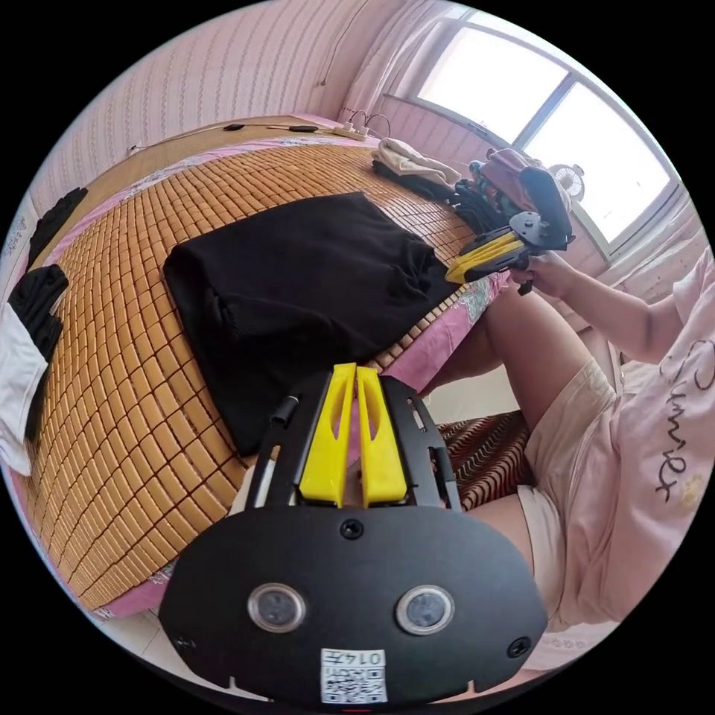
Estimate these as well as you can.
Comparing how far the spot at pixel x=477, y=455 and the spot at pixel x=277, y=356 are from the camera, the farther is the spot at pixel x=477, y=455.
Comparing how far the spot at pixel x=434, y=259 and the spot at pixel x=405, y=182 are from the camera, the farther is the spot at pixel x=405, y=182.
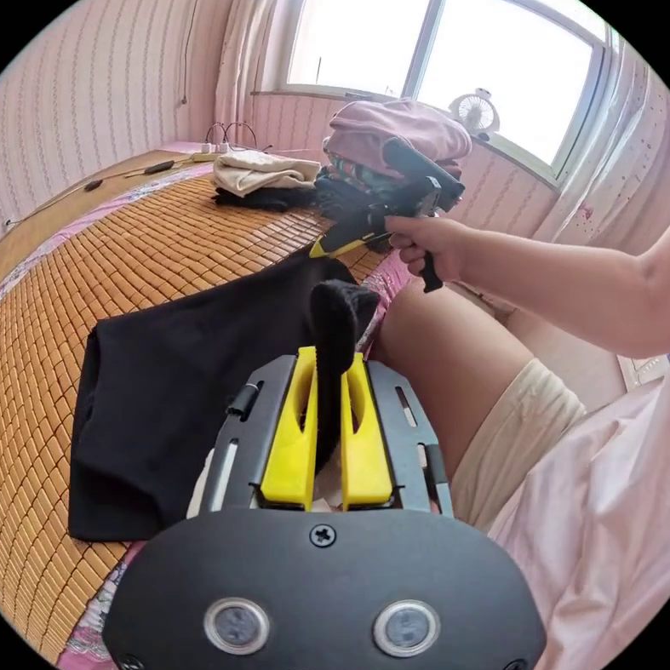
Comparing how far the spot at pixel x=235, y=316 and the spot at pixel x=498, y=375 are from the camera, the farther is the spot at pixel x=235, y=316.
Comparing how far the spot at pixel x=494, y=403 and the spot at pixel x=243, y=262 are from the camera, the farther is the spot at pixel x=243, y=262.
